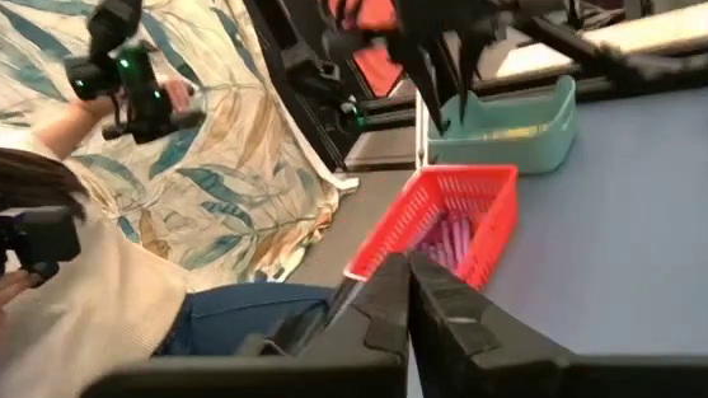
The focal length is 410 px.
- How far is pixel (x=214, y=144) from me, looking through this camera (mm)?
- Depth: 1885 millimeters.
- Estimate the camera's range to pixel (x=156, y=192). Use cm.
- 184.9 centimeters or so.
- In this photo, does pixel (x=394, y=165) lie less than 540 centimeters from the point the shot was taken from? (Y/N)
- Y
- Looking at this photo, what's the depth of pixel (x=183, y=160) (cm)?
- I'd estimate 185.9 centimeters.
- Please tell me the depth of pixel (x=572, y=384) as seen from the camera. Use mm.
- Approximately 36 millimeters.
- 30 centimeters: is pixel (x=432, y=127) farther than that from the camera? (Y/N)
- Y
